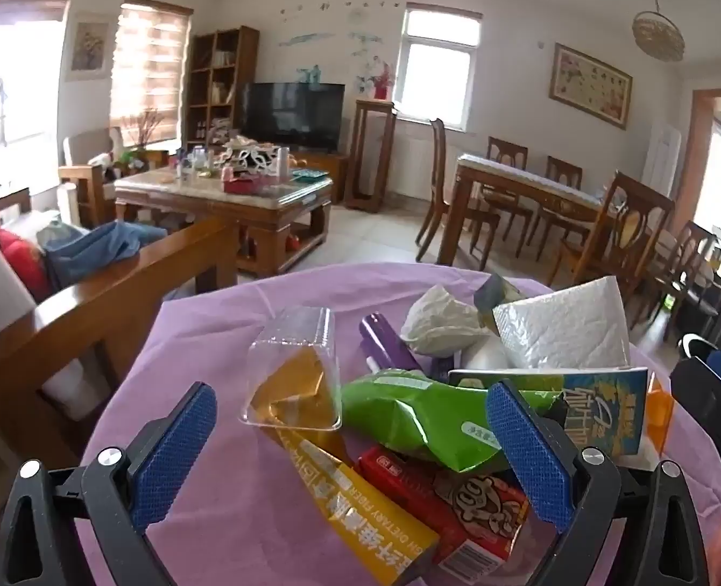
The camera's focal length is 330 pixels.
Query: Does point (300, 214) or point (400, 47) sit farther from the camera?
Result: point (400, 47)
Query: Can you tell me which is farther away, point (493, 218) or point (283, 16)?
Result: point (283, 16)
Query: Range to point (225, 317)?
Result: around 34 cm
